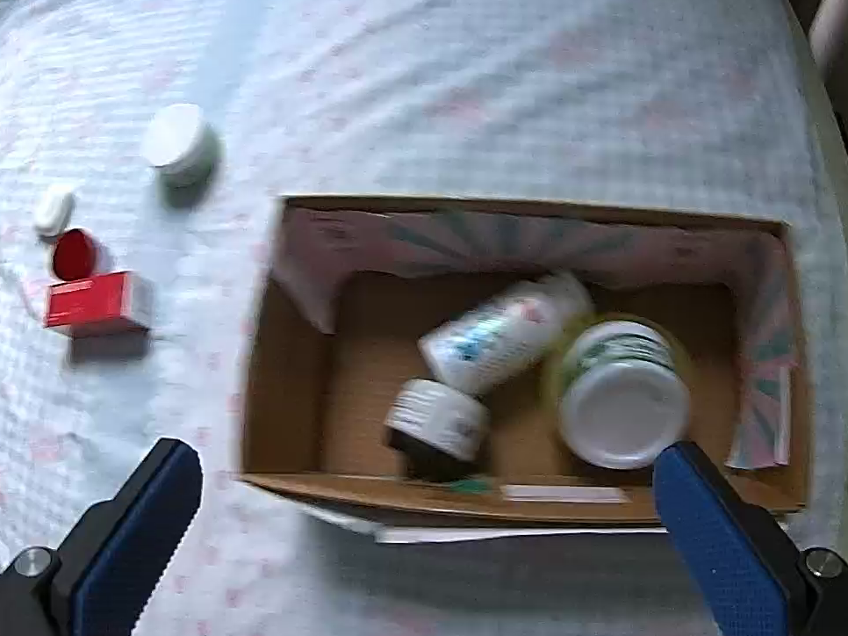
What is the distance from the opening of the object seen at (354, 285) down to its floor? approx. 91 millimeters
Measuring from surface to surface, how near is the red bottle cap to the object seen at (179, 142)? approx. 89 millimeters
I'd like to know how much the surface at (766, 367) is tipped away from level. approx. 90°
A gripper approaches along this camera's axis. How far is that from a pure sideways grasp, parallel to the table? approx. 72°
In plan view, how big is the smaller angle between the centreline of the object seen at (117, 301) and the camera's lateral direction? approx. 4°
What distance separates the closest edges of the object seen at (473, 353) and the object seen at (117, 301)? approx. 240 millimeters
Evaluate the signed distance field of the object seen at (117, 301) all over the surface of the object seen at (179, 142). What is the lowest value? approx. 98 millimeters
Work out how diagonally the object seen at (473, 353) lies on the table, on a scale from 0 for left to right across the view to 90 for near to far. approx. 28°
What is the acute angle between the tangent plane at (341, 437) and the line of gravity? approx. 88°
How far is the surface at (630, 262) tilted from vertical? approx. 6°
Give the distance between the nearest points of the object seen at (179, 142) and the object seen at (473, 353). approx. 266 millimeters
